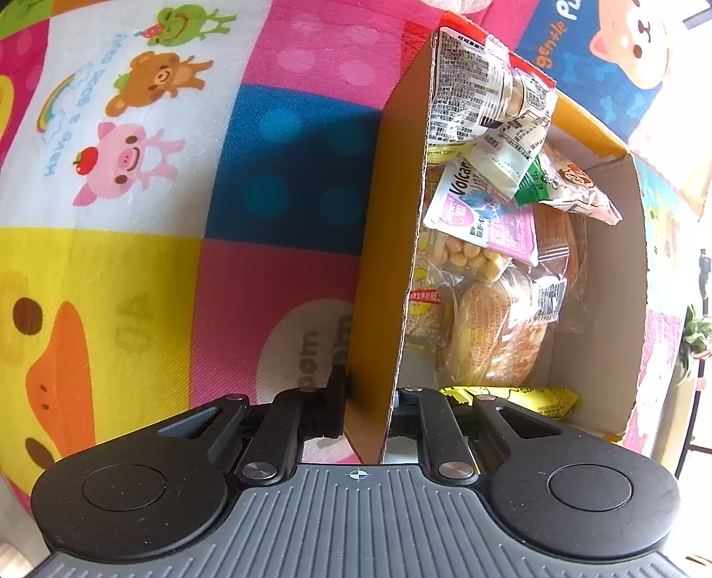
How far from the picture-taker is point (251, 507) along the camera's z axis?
0.156 feet

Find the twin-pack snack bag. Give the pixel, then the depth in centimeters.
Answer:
[481,89], 11.2 centimeters

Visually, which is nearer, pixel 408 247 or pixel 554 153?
pixel 408 247

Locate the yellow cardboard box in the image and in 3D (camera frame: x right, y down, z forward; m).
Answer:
(383, 249), at (0.011, -0.017, 0.130)

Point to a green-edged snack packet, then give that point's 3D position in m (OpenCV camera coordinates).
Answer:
(570,191), at (0.103, -0.049, 0.132)

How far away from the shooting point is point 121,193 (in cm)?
14.0

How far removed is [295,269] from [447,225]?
79 millimetres

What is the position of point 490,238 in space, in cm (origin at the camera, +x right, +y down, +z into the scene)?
(5.5, -2.2, 12.8)

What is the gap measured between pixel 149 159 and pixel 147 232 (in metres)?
0.04

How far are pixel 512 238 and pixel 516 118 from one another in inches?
2.16

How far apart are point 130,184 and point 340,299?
5.23 inches

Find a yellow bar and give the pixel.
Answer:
(525, 400)

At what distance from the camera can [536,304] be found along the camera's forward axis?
5.95 inches

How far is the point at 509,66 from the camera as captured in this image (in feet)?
0.38

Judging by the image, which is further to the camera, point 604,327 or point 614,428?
point 604,327

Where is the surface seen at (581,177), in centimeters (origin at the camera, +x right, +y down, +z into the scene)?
(12.0, -6.2, 14.0)

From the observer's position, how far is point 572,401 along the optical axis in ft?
0.54

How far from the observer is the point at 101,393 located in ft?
0.43

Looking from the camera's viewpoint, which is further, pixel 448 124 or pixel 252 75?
pixel 252 75

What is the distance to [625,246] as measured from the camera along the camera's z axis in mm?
150

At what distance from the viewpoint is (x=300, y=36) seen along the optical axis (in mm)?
171
